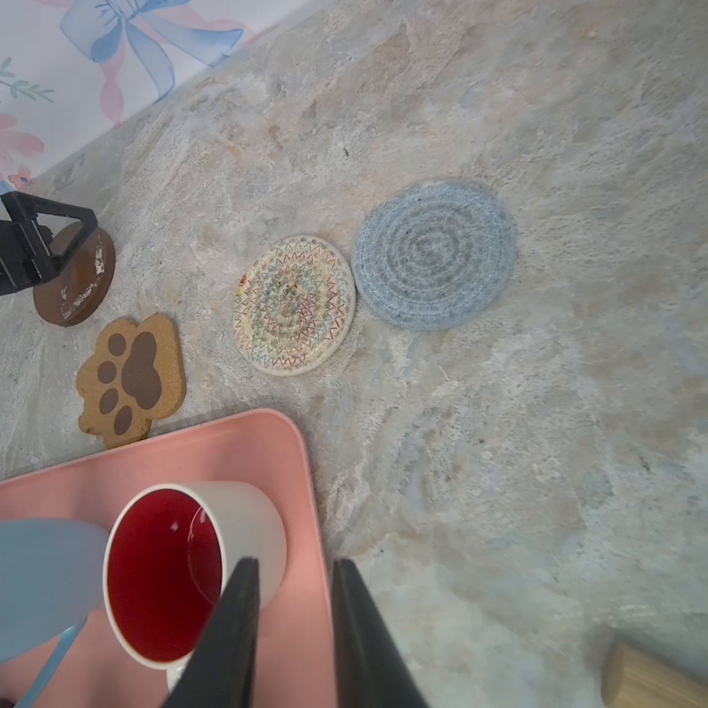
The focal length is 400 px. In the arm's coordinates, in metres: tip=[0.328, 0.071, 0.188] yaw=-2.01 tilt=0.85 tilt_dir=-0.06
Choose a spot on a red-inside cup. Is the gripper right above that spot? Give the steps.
Red-inside cup: pixel (165, 554)
Spot straight below the gripper: (411, 524)
Offset right in the image: about -0.160 m
Offset up in the image: about -0.020 m
Image right, in the arm's axes = (cos(yaw), sin(yaw)) = (cos(-2.01), sin(-2.01)) = (-0.425, -0.905)
Image up, in the arm's axes = (-sin(yaw), cos(yaw)) = (0.905, -0.425)
Move = offset right * image right + offset up * image up = -0.160 * (-0.425, -0.905) + (-0.020) * (0.905, -0.425) = (0.050, 0.153) m
Target = tip + move = (0.328, 0.071) + (0.050, 0.153) = (0.378, 0.224) m
Distance to move = sqrt(0.050^2 + 0.153^2) = 0.161 m
Lined up (within 0.02 m)? 0.161 >= 0.02, so no
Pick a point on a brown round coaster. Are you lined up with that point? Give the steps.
Brown round coaster: pixel (71, 296)
Spot straight below the gripper: (411, 524)
Offset right in the image: about -0.331 m
Offset up in the image: about 0.199 m
Image right, in the arm's axes = (cos(yaw), sin(yaw)) = (cos(-2.01), sin(-2.01)) = (-0.425, -0.905)
Image up, in the arm's axes = (-sin(yaw), cos(yaw)) = (0.905, -0.425)
Move = offset right * image right + offset up * image up = -0.331 * (-0.425, -0.905) + 0.199 * (0.905, -0.425) = (0.321, 0.215) m
Target = tip + move = (0.328, 0.071) + (0.321, 0.215) = (0.649, 0.286) m
Distance to move = sqrt(0.321^2 + 0.215^2) = 0.386 m
Lined up (within 0.02 m)? 0.386 >= 0.02, so no
